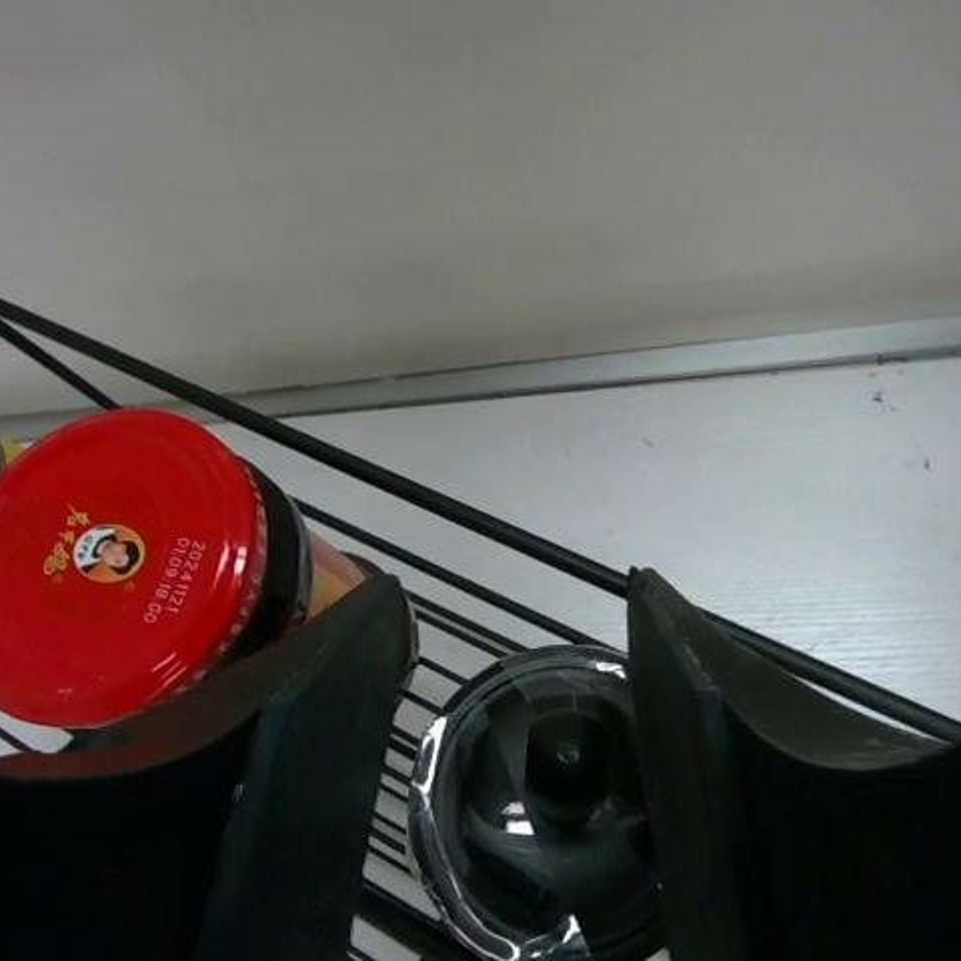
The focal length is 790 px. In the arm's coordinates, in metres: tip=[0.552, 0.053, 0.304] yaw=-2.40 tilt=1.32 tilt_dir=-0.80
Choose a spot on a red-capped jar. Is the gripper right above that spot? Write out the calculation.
Red-capped jar: pixel (131, 559)
Spot straight below the gripper: (604, 755)
Offset right in the image ~ -0.075 m
Offset up in the image ~ 0.007 m
Image right, in the arm's axes = (cos(yaw), sin(yaw)) = (cos(-2.40), sin(-2.40)) = (-0.737, -0.675)
Image up, in the arm's axes = (-sin(yaw), cos(yaw)) = (0.675, -0.737)
Move = offset right * image right + offset up * image up = -0.075 * (-0.737, -0.675) + 0.007 * (0.675, -0.737) = (0.060, 0.045) m
New position = tip + move = (0.552, 0.053) + (0.060, 0.045) = (0.612, 0.098) m
Distance to move = sqrt(0.060**2 + 0.045**2) = 0.075 m
Lined up (within 0.02 m)? 0.075 >= 0.02, so no
